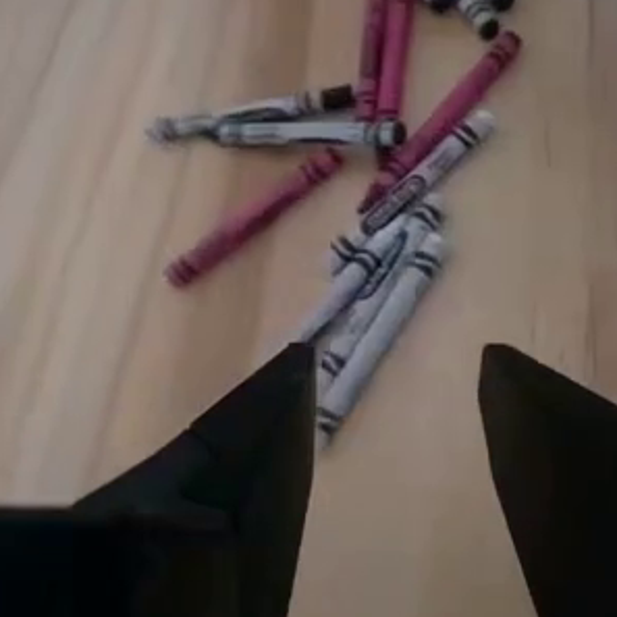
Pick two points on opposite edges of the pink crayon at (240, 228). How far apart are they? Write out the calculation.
Real span ≈ 7.9 cm
Opposite edges: (170, 283), (338, 153)
Apparent span = √((338 − 170)² + (283 − 153)²) = 212 px
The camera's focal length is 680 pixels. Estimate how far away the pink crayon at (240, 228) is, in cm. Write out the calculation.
Distance = focal length × real span ÷ apparent span = 680 × 7.9 ÷ 212 = 25.3 cm
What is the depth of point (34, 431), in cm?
24.4
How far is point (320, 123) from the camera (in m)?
0.26
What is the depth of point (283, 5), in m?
0.31
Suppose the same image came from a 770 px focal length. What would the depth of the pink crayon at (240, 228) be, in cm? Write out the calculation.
Distance = focal length × real span ÷ apparent span = 770 × 7.9 ÷ 212 = 28.7 cm
